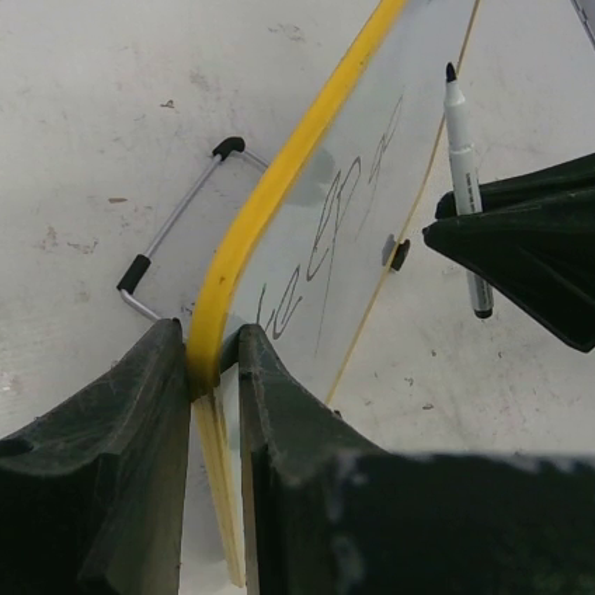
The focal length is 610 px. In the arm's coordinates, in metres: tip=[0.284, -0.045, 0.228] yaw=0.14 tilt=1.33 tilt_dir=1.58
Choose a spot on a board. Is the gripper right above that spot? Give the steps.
Board: at (270, 286)
Spot straight below the gripper: (210, 334)
Offset right in the picture ≈ 0.013 m
Offset up in the picture ≈ 0.012 m
Picture right, in the arm's axes = (cos(yaw), sin(yaw)) = (cos(0.14), sin(0.14)) = (0.990, 0.140)
Picture up, in the arm's axes = (-sin(yaw), cos(yaw)) = (-0.140, 0.990)
Move = offset right × picture right + offset up × picture up = 0.013 × (0.990, 0.140) + 0.012 × (-0.140, 0.990) = (0.011, 0.014) m
Goal = tip + move = (0.284, -0.045) + (0.011, 0.014) = (0.295, -0.031) m
Distance to move = √(0.011² + 0.014²) = 0.018 m
Lined up (within 0.02 m)? 0.018 < 0.02, so yes
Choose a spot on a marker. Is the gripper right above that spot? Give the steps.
Marker: at (463, 170)
Spot straight below the gripper: (210, 334)
Offset right in the picture ≈ 0.121 m
Offset up in the picture ≈ 0.092 m
Picture right, in the arm's axes = (cos(yaw), sin(yaw)) = (cos(0.14), sin(0.14)) = (0.990, 0.140)
Picture up, in the arm's axes = (-sin(yaw), cos(yaw)) = (-0.140, 0.990)
Move = offset right × picture right + offset up × picture up = 0.121 × (0.990, 0.140) + 0.092 × (-0.140, 0.990) = (0.107, 0.108) m
Goal = tip + move = (0.284, -0.045) + (0.107, 0.108) = (0.391, 0.063) m
Distance to move = √(0.107² + 0.108²) = 0.152 m
Lined up (within 0.02 m)? 0.152 ≥ 0.02, so no
